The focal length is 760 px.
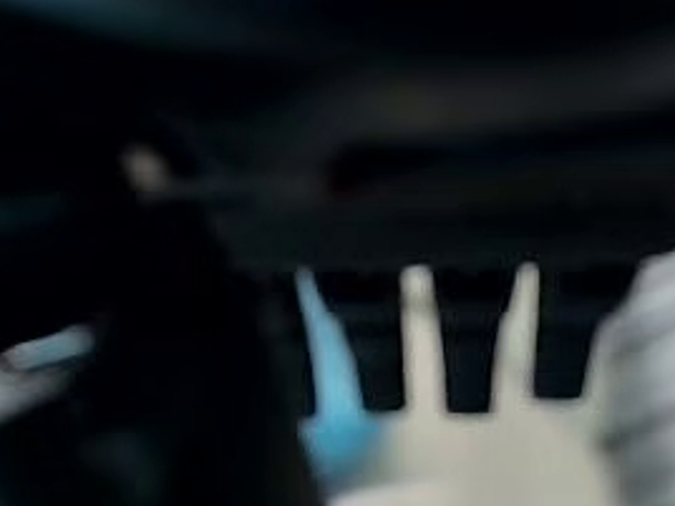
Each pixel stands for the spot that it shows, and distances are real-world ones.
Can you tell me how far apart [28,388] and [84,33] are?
0.081 feet

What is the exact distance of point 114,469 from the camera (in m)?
0.061

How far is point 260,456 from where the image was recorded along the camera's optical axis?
70 mm

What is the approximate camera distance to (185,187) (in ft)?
0.215

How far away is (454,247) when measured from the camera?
74 mm

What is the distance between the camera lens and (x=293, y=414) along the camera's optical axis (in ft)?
0.251

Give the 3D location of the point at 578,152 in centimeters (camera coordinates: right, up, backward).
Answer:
(1.9, 0.8, -6.0)

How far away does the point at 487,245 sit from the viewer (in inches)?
2.90

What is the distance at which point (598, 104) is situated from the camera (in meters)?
0.055

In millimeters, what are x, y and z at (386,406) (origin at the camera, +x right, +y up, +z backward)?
(9, -28, -138)

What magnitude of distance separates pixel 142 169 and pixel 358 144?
0.017 m

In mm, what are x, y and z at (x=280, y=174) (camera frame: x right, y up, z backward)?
(-4, 6, -64)

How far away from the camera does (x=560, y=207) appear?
0.221 ft

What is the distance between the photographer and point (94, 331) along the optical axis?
6.3 cm
